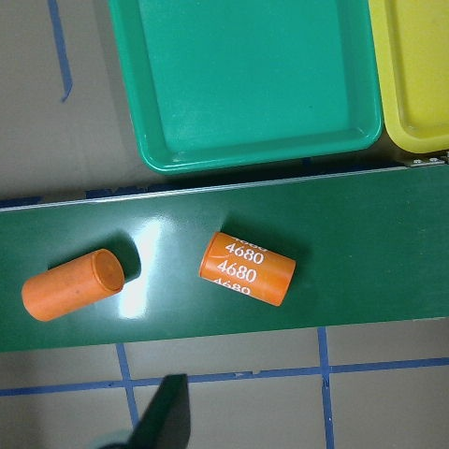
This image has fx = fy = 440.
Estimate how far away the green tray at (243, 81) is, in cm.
43.5
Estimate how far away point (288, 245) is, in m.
0.420
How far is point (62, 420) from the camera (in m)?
0.558
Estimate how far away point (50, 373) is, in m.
0.543
